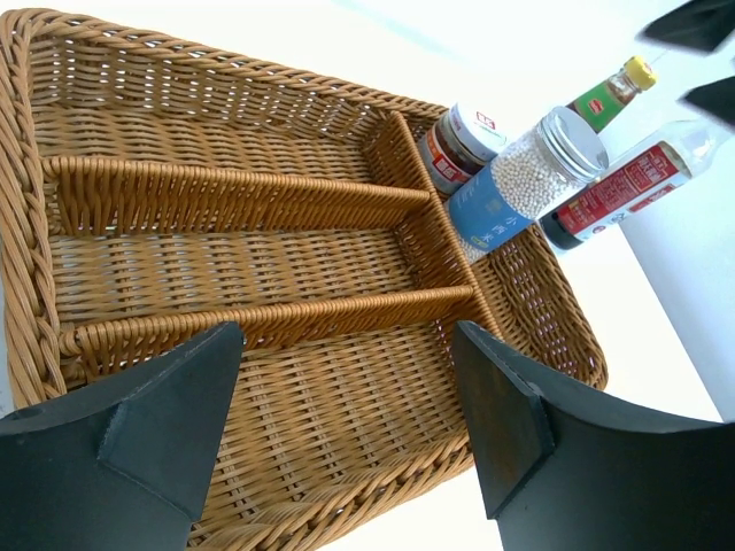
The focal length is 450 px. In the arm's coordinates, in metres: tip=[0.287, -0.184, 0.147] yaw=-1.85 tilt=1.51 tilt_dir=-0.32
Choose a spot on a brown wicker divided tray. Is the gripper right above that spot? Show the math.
Brown wicker divided tray: pixel (192, 186)
Spot straight below the gripper: (222, 428)
Gap right in the picture ≈ -0.053 m
Gap up in the picture ≈ 0.111 m
Picture right, in the arm's axes = (cos(yaw), sin(yaw)) = (cos(-1.85), sin(-1.85)) = (-0.276, -0.961)
Picture up, in the arm's axes = (-sin(yaw), cos(yaw)) = (0.961, -0.276)
Move = gap right × picture right + gap up × picture up = -0.053 × (-0.276, -0.961) + 0.111 × (0.961, -0.276) = (0.121, 0.020) m
New position = tip + move = (0.287, -0.184) + (0.121, 0.020) = (0.408, -0.164) m
Length of the move = √(0.121² + 0.020²) = 0.123 m
Lined up (within 0.02 m)? 0.123 ≥ 0.02, so no
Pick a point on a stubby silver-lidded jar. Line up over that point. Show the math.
Stubby silver-lidded jar: pixel (559, 155)
Spot straight below the gripper: (222, 428)
Gap right in the picture ≈ 0.154 m
Gap up in the picture ≈ 0.170 m
Picture right, in the arm's axes = (cos(yaw), sin(yaw)) = (cos(-1.85), sin(-1.85)) = (-0.276, -0.961)
Picture up, in the arm's axes = (-sin(yaw), cos(yaw)) = (0.961, -0.276)
Move = gap right × picture right + gap up × picture up = 0.154 × (-0.276, -0.961) + 0.170 × (0.961, -0.276) = (0.121, -0.195) m
New position = tip + move = (0.287, -0.184) + (0.121, -0.195) = (0.408, -0.379) m
Length of the move = √(0.121² + (-0.195)²) = 0.229 m
Lined up to begin with (within 0.02 m)? 0.229 ≥ 0.02, so no
